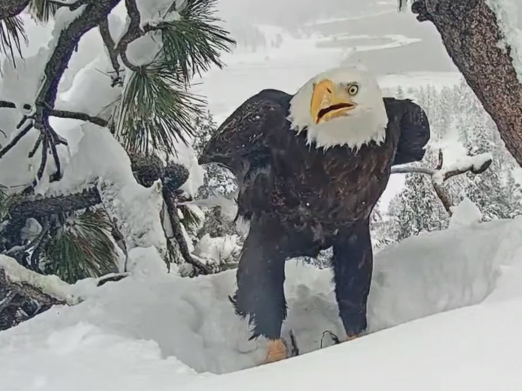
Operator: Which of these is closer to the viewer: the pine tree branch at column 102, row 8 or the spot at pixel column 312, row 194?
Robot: The spot at pixel column 312, row 194
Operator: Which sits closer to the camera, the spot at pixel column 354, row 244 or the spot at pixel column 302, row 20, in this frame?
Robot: The spot at pixel column 354, row 244
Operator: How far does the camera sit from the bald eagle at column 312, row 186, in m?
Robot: 1.60 m
